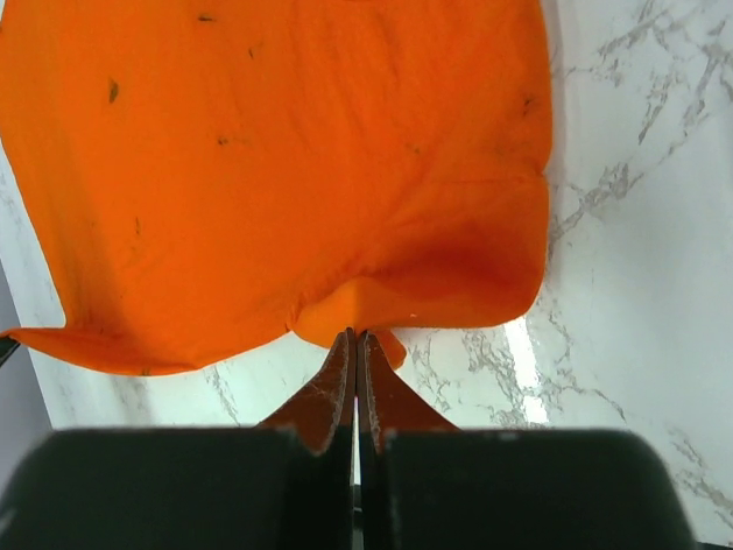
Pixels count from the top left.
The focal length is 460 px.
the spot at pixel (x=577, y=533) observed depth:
2.9cm
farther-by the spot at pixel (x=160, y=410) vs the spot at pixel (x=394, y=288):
23.5cm
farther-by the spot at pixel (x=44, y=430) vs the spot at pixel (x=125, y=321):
27.8cm
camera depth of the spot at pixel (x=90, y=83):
41.4cm
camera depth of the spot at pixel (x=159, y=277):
41.2cm
